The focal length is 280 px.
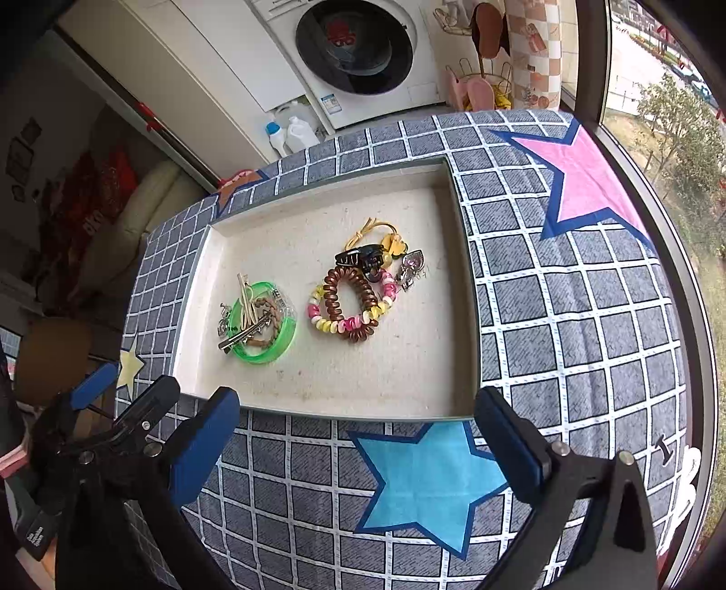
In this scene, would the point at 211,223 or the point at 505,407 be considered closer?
the point at 505,407

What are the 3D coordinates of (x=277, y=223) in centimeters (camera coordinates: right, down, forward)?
(-9.0, -9.9, 30.2)

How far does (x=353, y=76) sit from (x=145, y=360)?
1227 mm

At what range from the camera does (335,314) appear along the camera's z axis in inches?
8.39

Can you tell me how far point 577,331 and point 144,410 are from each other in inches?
11.27

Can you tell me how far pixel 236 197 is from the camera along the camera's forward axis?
361mm

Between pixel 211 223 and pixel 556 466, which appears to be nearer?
pixel 556 466

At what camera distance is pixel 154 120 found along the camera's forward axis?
662 millimetres

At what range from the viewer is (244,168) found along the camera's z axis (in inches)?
41.76

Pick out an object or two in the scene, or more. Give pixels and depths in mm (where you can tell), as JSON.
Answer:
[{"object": "shallow white tray", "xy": [195, 318], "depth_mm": 287}, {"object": "green bangle", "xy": [268, 354]}, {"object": "yellow cord", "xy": [371, 225]}, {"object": "brown coil tie", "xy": [345, 282]}, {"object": "beaded bracelet", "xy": [338, 325]}]

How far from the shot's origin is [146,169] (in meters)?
1.016

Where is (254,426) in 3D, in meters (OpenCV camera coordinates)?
(-0.092, 0.106, 0.228)

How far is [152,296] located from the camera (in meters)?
0.379

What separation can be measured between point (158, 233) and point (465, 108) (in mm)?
1240

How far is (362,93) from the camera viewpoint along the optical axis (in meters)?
0.939

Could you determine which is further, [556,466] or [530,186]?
[530,186]

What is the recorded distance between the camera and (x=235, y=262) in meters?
0.308

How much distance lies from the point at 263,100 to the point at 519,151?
4.337 feet
